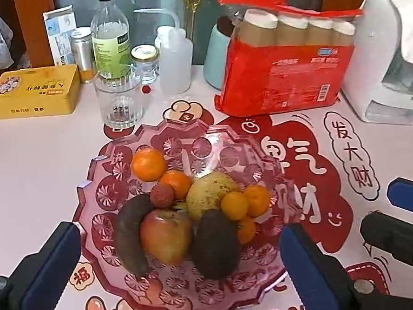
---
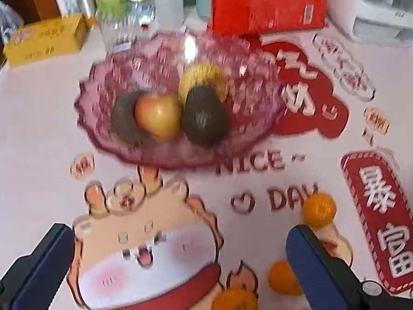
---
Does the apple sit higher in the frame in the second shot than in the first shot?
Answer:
Yes
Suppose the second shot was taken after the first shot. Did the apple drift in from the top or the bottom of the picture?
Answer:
The bottom
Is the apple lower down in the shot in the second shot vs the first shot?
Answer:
No
